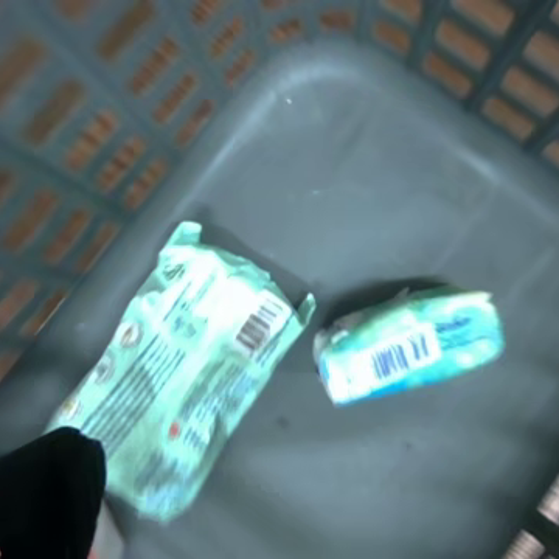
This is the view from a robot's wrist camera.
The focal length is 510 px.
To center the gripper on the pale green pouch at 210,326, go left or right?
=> left
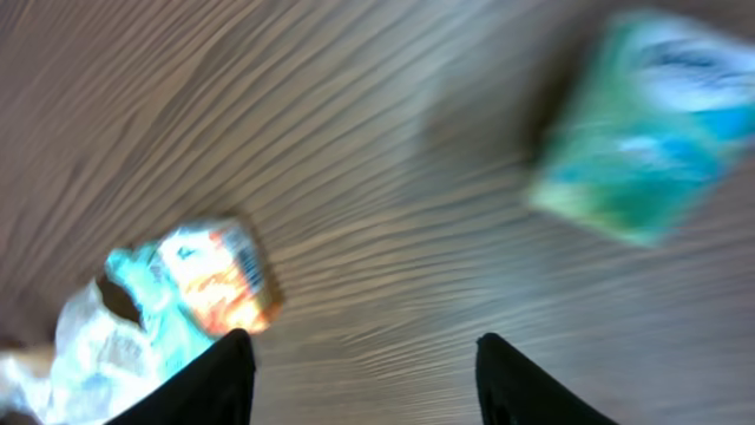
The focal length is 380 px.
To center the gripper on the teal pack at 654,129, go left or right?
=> right
